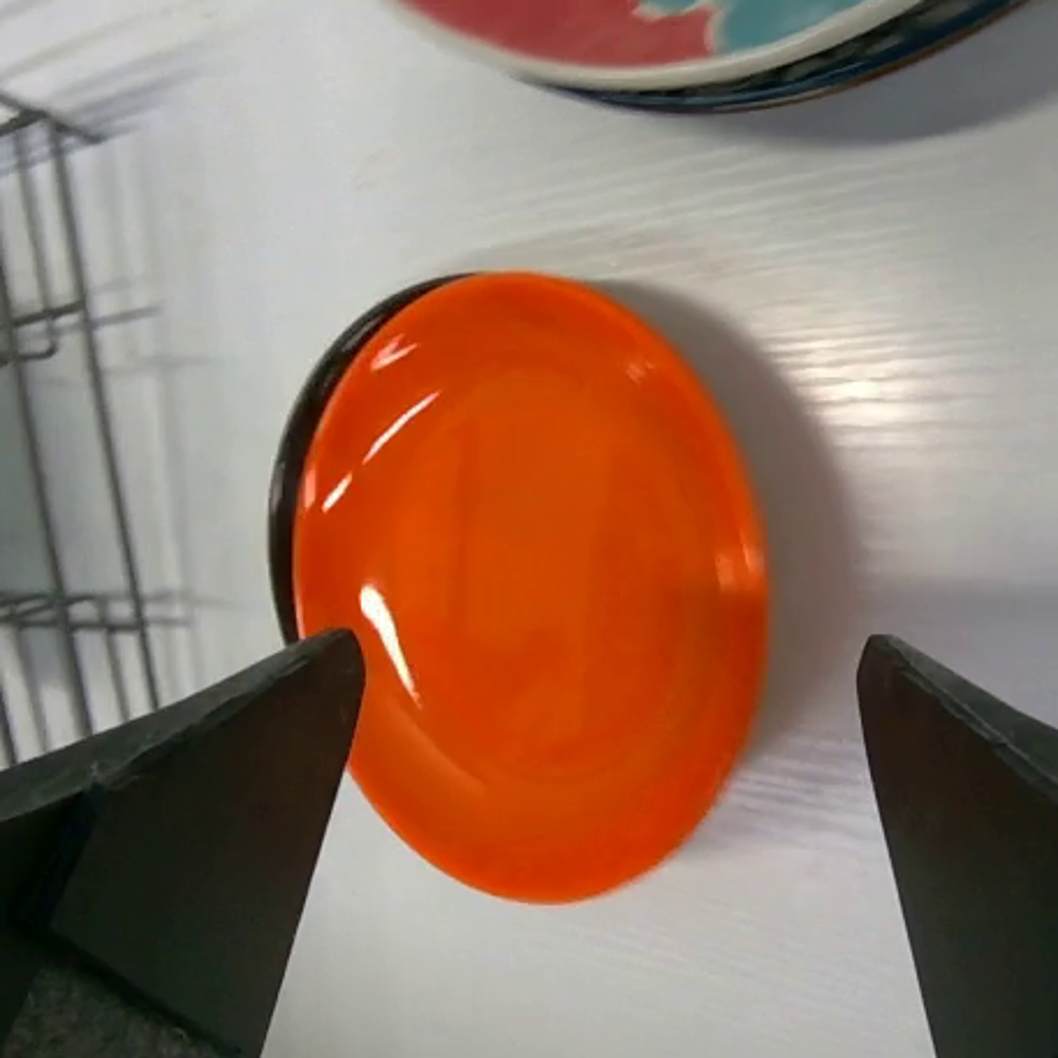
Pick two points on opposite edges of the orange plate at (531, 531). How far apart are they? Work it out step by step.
Physical size ≈ 14.9 cm
Edges: (426, 294), (640, 871)
Size in the image = √((640 - 426)² + (871 - 294)²) = 615 px
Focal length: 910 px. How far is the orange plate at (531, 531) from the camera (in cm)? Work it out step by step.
Depth = focal length · physical size / size in the image = 910 · 14.9 / 615 = 22.0 cm
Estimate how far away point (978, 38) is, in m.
0.18
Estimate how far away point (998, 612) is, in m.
0.19
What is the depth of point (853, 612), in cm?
20.2
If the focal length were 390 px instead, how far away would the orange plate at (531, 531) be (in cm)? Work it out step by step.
Depth = focal length · physical size / size in the image = 390 · 14.9 / 615 = 9.4 cm
